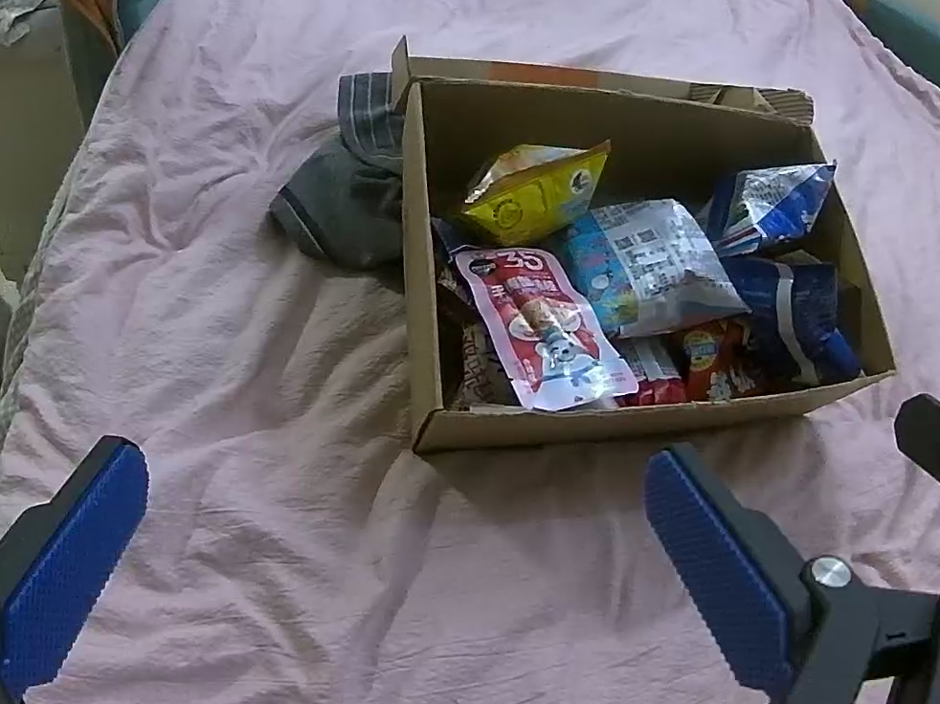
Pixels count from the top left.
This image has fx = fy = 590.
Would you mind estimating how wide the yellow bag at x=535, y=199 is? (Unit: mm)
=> ~54 mm
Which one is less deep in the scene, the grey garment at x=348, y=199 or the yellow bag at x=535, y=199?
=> The yellow bag
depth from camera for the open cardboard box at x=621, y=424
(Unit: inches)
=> ~10.0 in
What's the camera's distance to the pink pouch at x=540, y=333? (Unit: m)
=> ~0.270 m
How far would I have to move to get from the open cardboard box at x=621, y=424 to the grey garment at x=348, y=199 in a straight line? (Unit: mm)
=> ~238 mm
